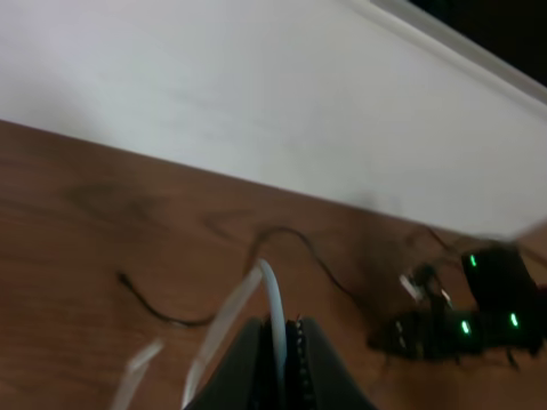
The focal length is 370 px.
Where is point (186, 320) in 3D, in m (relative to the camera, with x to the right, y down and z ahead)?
(-0.120, 0.160, 0.515)

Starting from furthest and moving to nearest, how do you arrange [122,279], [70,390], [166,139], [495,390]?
[495,390], [166,139], [122,279], [70,390]

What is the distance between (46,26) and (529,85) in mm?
735

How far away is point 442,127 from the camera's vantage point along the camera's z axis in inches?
24.98

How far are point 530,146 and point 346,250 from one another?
0.41 metres

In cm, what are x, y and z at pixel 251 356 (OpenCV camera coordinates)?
(-0.4, 2.9, 7.2)

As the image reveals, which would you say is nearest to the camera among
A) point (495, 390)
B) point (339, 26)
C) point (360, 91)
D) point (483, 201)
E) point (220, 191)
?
point (339, 26)

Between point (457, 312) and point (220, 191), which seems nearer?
point (457, 312)

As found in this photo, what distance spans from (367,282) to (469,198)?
338 millimetres

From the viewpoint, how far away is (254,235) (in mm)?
647

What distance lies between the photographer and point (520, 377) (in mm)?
794

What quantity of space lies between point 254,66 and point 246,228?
0.891ft

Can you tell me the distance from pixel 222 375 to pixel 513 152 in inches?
32.24

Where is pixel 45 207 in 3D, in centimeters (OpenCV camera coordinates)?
(-30.8, 0.3, 50.3)

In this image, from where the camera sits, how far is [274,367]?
3.04 inches

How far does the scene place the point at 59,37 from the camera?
0.44 m

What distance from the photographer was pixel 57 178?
531mm

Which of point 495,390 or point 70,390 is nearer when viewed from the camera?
point 70,390

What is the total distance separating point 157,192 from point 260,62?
262 millimetres

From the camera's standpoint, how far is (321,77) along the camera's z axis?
0.52 metres

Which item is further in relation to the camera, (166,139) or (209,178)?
(209,178)

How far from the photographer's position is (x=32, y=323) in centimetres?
42.8

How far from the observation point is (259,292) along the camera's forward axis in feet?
1.95
